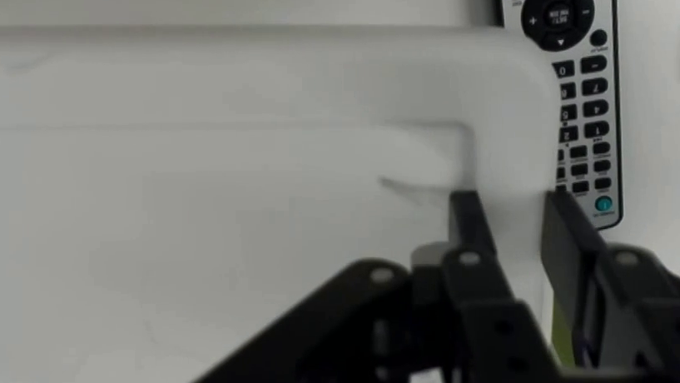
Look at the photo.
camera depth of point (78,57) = 152mm.
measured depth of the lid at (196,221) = 176mm.
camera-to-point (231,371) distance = 97mm.
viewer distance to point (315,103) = 157mm.
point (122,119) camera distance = 161mm.
